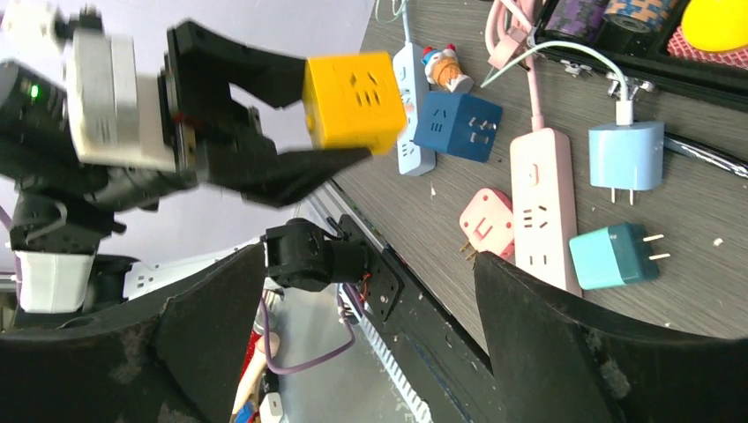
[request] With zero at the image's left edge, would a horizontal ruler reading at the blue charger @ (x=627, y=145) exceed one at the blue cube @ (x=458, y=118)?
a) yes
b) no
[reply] a
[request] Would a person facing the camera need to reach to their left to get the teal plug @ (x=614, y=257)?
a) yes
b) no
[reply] a
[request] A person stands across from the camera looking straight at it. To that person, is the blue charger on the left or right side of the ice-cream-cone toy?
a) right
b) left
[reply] b
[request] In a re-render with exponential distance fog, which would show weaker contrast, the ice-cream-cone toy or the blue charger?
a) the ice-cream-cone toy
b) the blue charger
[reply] a
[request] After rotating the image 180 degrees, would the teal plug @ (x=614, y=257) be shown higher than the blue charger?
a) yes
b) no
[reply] a
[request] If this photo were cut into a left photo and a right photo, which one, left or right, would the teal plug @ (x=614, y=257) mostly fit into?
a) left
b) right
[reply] b
